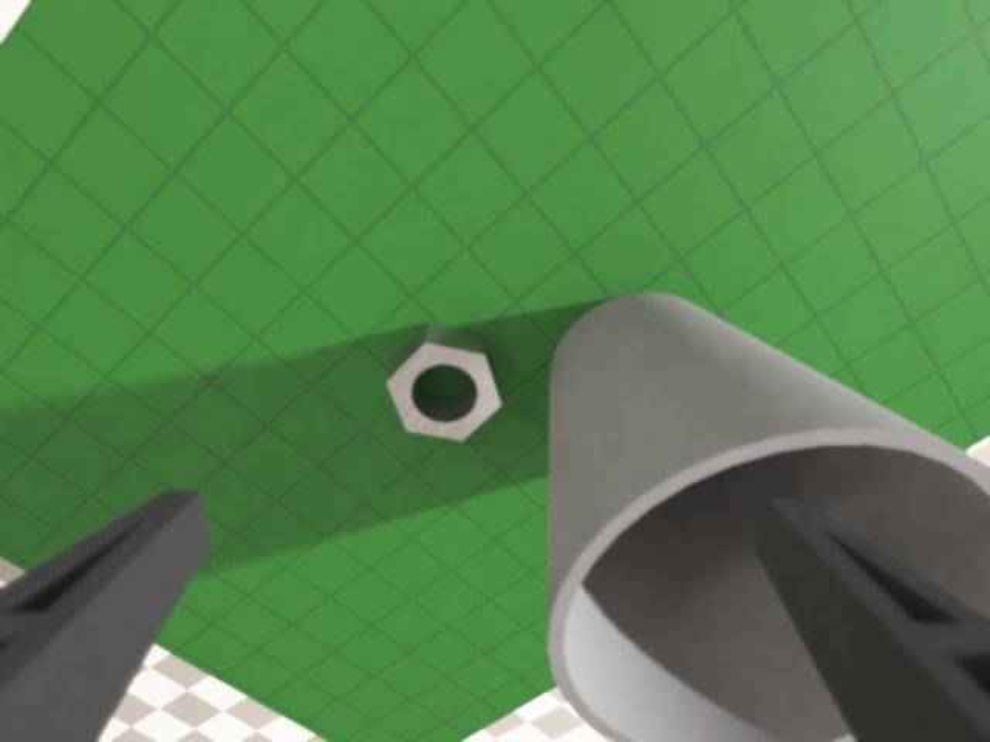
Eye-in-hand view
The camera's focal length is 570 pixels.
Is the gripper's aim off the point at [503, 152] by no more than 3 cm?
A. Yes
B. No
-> B.
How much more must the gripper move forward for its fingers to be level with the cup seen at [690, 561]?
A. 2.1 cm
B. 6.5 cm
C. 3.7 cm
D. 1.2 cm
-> B.
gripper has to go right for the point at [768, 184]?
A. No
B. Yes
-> B.
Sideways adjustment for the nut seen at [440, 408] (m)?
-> 0.017 m to the left.
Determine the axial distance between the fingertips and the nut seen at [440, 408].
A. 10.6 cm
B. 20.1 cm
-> A.
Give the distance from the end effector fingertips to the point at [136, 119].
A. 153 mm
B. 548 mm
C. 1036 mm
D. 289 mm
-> A.
